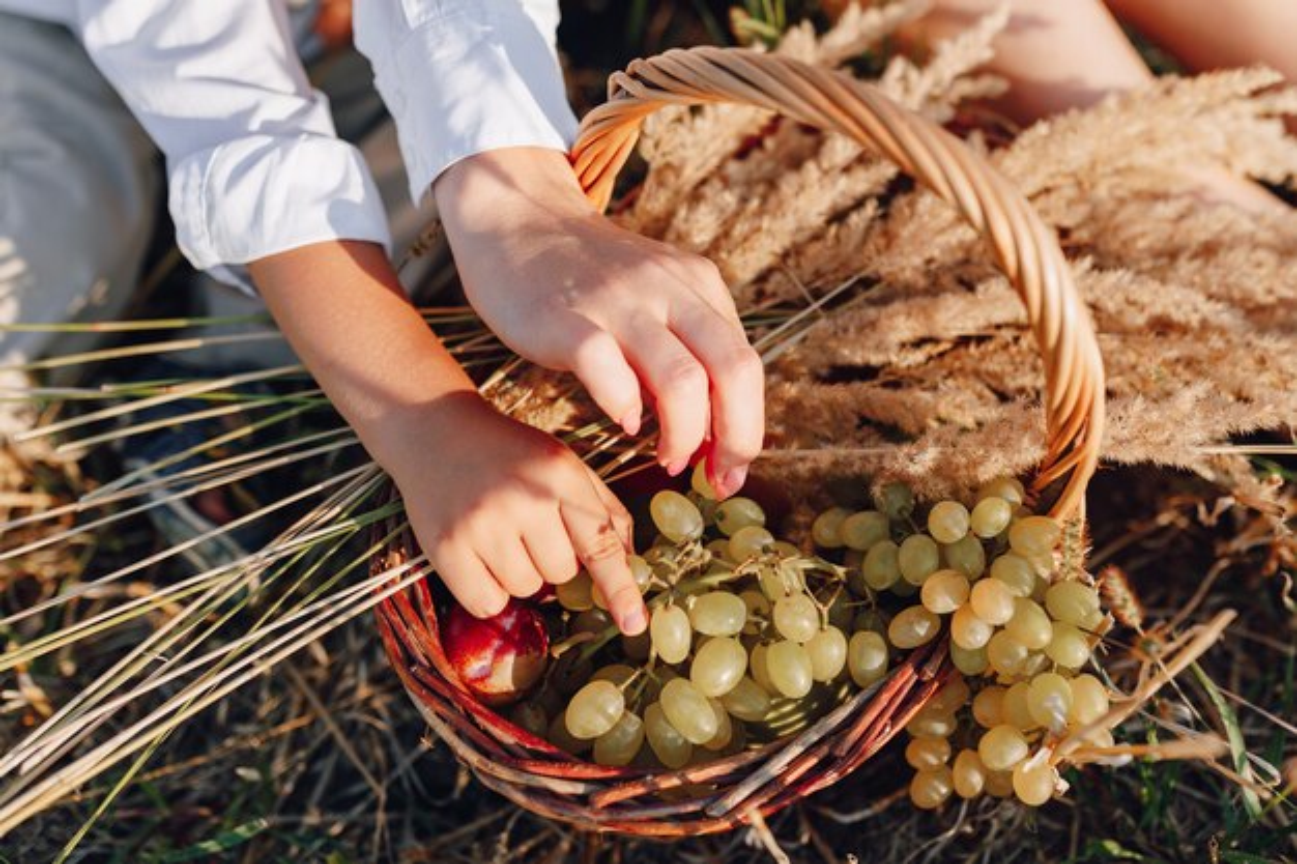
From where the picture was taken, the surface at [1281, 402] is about 77.2 centimeters away.
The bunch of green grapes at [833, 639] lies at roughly 77.1 centimeters from the camera.
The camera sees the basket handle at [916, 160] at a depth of 66.6 centimeters.
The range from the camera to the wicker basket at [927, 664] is 76.7 centimeters.
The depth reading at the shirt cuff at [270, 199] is 83.9 centimeters.
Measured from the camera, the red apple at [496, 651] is 79.4 centimeters away.
